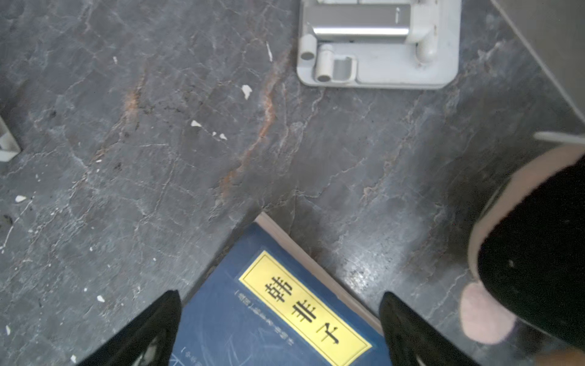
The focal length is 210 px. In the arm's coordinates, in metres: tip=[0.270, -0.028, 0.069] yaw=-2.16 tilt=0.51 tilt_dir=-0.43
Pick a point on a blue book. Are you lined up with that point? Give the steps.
Blue book: pixel (269, 311)
Where the gripper would land: (281, 269)
Error right in the picture ~ -0.009 m
Error up in the picture ~ -0.030 m
Picture right, in the arm's axes = (cos(yaw), sin(yaw)) = (cos(-2.16), sin(-2.16)) = (-0.556, -0.831)
Picture up, in the arm's axes = (-sin(yaw), cos(yaw)) = (0.831, -0.556)
Move = error right * picture right + error up * picture up = -0.009 * (-0.556, -0.831) + (-0.030) * (0.831, -0.556) = (-0.020, 0.024) m
Target = tip + move = (0.270, -0.028) + (-0.020, 0.024) = (0.250, -0.004) m
Distance to move = sqrt((-0.020)**2 + 0.024**2) = 0.031 m
Lined up (within 0.02 m)? 0.031 >= 0.02, so no
